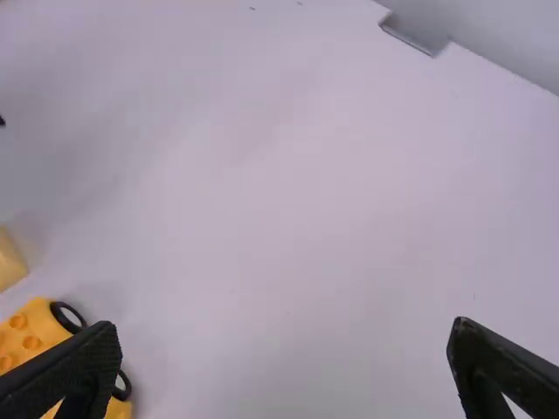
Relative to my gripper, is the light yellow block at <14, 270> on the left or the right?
Left!
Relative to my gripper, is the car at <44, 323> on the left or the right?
Left!
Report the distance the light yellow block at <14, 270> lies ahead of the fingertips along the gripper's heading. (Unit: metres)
It's 0.117 metres.
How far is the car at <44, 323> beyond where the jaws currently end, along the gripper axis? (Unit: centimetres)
7.4 centimetres or so.
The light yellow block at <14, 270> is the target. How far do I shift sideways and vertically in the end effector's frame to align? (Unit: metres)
The gripper should go 0.180 metres to the left and 0.061 metres down.
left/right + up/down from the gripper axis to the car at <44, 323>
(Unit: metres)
In the end effector's frame, pointing the fingers straight at the car at <44, 323> calls for a shift of 0.135 metres to the left and 0.067 metres down.
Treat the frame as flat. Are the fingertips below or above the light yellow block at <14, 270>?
The fingertips appear below the light yellow block at <14, 270> in the frame.
